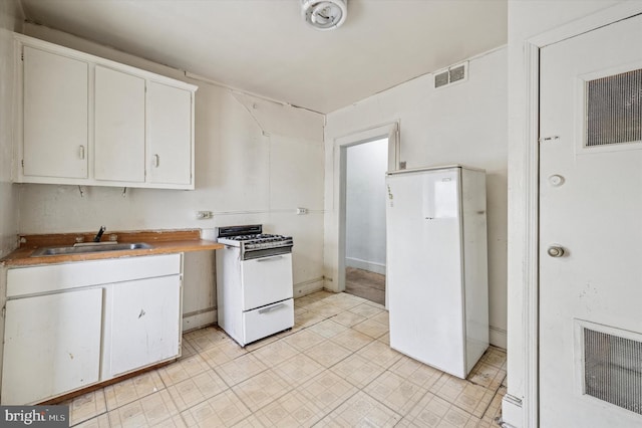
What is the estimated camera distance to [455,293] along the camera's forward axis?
1.86 metres

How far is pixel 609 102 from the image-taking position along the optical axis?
1.21 meters

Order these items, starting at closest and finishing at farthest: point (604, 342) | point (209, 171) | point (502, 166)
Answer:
1. point (604, 342)
2. point (502, 166)
3. point (209, 171)

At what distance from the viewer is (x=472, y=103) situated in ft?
7.94

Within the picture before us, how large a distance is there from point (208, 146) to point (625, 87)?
3150 mm

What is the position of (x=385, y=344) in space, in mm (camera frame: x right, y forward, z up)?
(617, 2373, -1239)

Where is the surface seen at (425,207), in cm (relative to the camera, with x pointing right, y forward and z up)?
(85, 201, 5)

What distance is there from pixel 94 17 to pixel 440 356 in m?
3.71

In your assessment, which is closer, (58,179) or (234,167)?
(58,179)

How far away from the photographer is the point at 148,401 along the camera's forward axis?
1662mm

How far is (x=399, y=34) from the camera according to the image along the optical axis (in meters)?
2.06

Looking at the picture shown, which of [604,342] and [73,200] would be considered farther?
[73,200]

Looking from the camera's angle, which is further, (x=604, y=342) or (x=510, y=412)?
(x=510, y=412)

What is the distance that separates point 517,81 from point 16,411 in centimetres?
348

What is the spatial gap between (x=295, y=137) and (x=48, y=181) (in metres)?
2.55

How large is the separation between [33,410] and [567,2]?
12.3 feet

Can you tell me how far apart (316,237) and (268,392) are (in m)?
2.30

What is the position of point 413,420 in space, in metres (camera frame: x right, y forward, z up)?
(0.56, 1.51, -1.25)

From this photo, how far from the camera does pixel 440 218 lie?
1.93 meters

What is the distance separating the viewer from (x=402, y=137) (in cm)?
296

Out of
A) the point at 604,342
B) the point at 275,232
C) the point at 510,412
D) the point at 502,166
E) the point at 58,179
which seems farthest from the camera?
the point at 275,232

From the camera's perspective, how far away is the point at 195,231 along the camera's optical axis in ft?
8.85

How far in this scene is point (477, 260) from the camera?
2.07m
